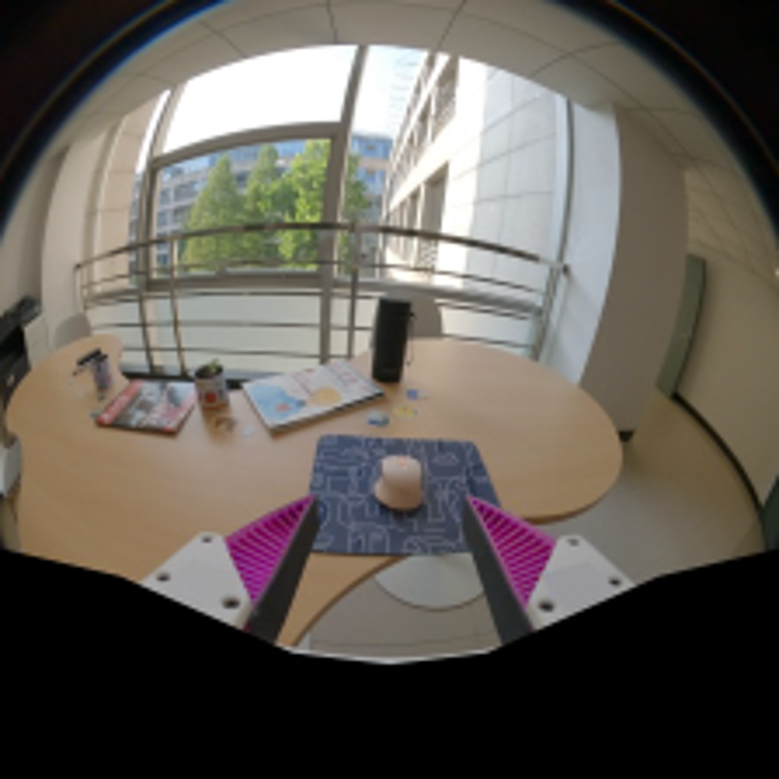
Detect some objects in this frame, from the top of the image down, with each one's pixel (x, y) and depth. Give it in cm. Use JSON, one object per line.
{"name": "white chair", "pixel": [426, 311], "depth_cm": 152.0}
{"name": "black cylindrical speaker", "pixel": [394, 318], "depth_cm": 70.2}
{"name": "pen holder", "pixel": [213, 387], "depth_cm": 55.1}
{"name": "open book", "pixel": [283, 401], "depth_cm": 63.1}
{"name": "red magazine", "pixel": [144, 405], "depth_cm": 54.3}
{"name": "small blue object", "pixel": [380, 419], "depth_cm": 63.7}
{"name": "dark blue placemat", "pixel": [342, 481], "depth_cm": 47.1}
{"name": "beige cup", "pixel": [401, 488], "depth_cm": 42.2}

